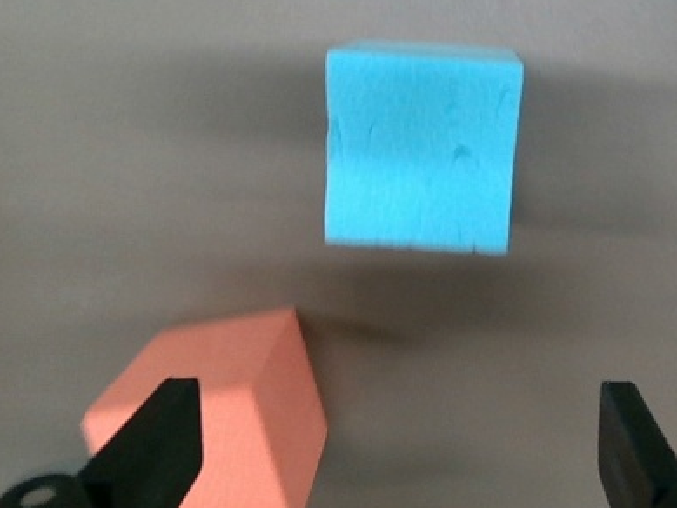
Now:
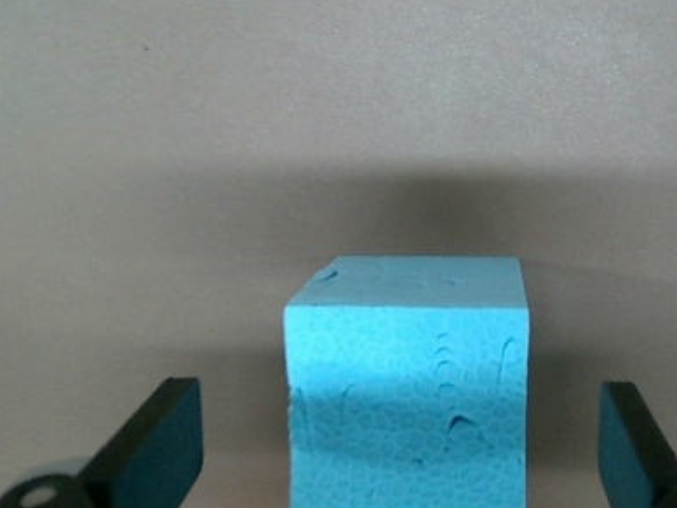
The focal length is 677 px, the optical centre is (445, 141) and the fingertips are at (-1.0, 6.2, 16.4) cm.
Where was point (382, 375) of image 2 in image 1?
[403, 111]
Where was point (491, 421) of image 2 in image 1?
[486, 152]
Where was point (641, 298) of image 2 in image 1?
[613, 90]
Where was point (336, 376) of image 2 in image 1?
[367, 110]
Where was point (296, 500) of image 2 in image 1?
[330, 206]
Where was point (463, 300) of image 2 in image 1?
[471, 55]
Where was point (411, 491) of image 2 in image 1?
[421, 203]
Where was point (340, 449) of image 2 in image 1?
[367, 168]
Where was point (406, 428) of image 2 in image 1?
[420, 153]
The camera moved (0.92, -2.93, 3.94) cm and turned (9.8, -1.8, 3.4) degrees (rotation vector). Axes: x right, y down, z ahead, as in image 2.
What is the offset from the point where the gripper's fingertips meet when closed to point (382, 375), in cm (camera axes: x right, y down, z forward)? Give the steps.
Match in image 1: (403, 111)
Lens distortion: small
With the camera's turn undone = (403, 111) rotated by (-9.8, 1.8, -3.4) degrees = (426, 229)
Disparity in y = 229 - 375 = -146 px
Pixels from centre = 229 - 141 = 88 px
Depth = (focal length * move down - pixels from centre * move ahead) / disparity = (677 * (-2.93) - 88 * 3.94) / (-146) = (-1983.61 - 346.72) / (-146) = -2330.33 / (-146) = 16.0 cm
Right of the camera = (x - centre x) * depth / focal length = (382 - 445) * 16.0 / 677 = -1.5 cm
Down from the camera = (y - centre y) * depth / focal length = (375 - 141) * 16.0 / 677 = 5.5 cm
Offset = (right, down, depth) - fingertips = (-1.5, 5.5, 16.0) - (-1.0, 6.2, 16.4) = (-0.5, -0.7, -0.4) cm
Between the fingers? yes
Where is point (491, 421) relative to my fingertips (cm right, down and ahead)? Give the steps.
Match in image 1: (486, 152)
Lens distortion: small
With the camera's turn undone = (486, 152) rotated by (-9.8, 1.8, -3.4) degrees = (512, 266)
Disparity in y = 266 - 421 = -155 px
Pixels from centre = 266 - 141 = 125 px
Depth = (focal length * move down - pixels from centre * move ahead) / disparity = (677 * (-2.93) - 125 * 3.94) / (-155) = (-1983.61 - 492.5) / (-155) = -2476.11 / (-155) = 16.0 cm
Right of the camera = (x - centre x) * depth / focal length = (491 - 445) * 16.0 / 677 = 1.1 cm
Down from the camera = (y - centre y) * depth / focal length = (421 - 141) * 16.0 / 677 = 6.6 cm
Offset = (right, down, depth) - fingertips = (1.1, 6.6, 16.0) - (-1.0, 6.2, 16.4) = (2.1, 0.4, -0.4) cm
Between the fingers? maybe
